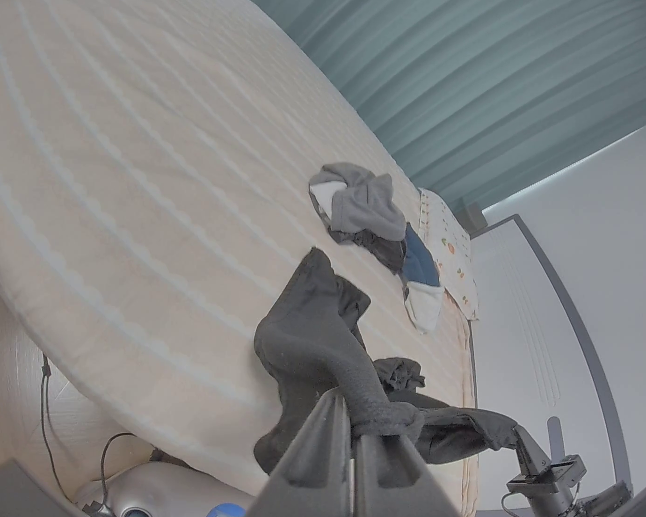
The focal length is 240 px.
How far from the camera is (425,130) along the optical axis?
4.554 feet

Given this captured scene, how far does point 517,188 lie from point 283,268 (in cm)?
177.2

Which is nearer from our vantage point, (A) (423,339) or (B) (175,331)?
(B) (175,331)

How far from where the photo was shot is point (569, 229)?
32.03 inches

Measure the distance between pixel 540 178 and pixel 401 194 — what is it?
45.80 inches

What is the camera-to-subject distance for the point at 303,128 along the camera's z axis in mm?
654

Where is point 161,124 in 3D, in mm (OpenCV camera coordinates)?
(-267, -216, 329)

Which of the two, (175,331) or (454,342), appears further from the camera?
(454,342)

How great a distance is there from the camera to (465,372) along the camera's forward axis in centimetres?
72.3

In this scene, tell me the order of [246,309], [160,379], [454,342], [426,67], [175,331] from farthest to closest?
[426,67] > [454,342] > [246,309] > [175,331] > [160,379]

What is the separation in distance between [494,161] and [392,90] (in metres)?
0.830

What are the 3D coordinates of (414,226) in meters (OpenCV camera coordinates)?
(0.381, -0.138, 0.971)

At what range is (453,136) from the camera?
1348 mm

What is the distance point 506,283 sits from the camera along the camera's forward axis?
905mm

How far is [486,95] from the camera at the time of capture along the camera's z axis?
3.642ft

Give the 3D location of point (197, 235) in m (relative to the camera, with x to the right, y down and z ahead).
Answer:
(-0.170, -0.032, 0.313)

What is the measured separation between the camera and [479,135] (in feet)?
4.184

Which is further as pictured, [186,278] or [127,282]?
[186,278]

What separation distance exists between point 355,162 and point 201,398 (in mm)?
810

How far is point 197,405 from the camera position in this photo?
222 millimetres

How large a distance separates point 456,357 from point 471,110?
1.433m

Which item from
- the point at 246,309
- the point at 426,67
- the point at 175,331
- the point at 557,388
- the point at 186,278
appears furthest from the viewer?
the point at 426,67

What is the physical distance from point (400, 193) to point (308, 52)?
3.949ft
